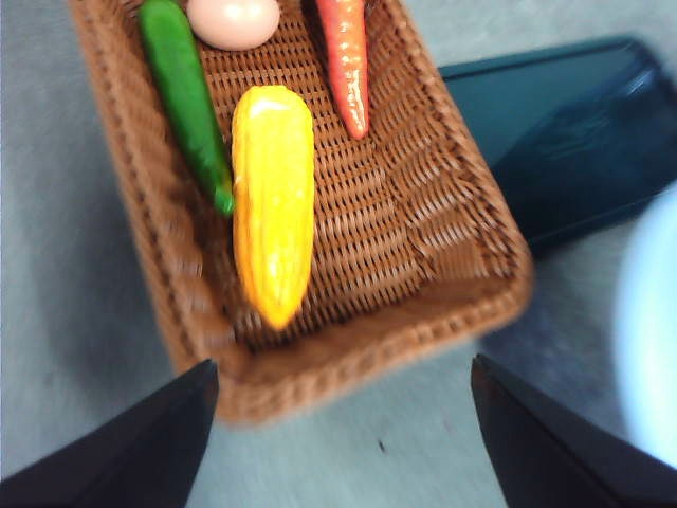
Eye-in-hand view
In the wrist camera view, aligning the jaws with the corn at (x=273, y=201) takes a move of 4.0 centimetres left and 0.7 centimetres up.
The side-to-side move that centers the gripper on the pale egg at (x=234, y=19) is 7.3 centimetres left.
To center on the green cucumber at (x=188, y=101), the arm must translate left.
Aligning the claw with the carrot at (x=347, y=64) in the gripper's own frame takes 0.0 centimetres left and 7.7 centimetres up.
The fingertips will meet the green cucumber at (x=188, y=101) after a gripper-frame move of 9.5 centimetres left, 5.6 centimetres up and 19.6 centimetres forward.
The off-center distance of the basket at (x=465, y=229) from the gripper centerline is 7.2 centimetres right.
